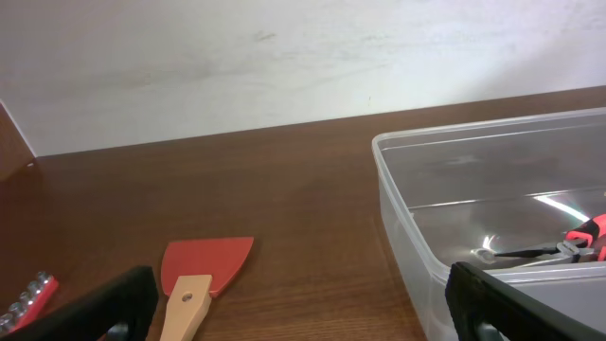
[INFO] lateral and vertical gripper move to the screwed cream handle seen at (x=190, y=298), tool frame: Left 102 millimeters, down 153 millimeters.
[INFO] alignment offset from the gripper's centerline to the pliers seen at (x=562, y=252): Right 234 millimeters, down 114 millimeters.
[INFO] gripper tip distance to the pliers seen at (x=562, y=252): 297 millimeters.
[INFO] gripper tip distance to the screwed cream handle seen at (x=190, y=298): 223 millimeters.
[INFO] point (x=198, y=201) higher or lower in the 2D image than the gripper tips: Higher.
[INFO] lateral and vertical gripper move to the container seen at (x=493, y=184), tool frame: Right 218 millimeters, down 96 millimeters.
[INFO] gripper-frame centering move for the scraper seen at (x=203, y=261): Left 103 millimeters, down 148 millimeters.
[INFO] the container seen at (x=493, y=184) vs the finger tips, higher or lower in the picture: Higher.
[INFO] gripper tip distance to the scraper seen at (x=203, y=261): 247 millimeters.
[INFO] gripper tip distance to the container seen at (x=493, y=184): 337 millimeters.
